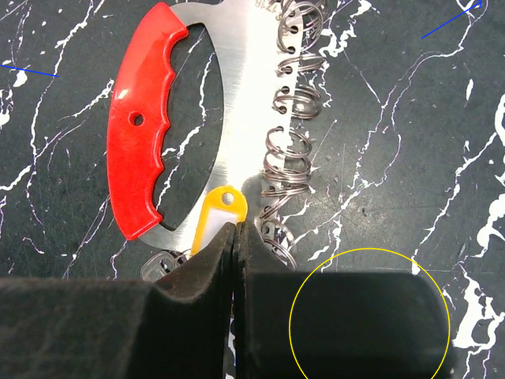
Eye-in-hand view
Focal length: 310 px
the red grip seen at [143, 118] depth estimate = 15.3 centimeters.
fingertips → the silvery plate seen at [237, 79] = 7.3 centimeters.
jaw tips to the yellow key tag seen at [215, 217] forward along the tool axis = 0.5 centimeters.
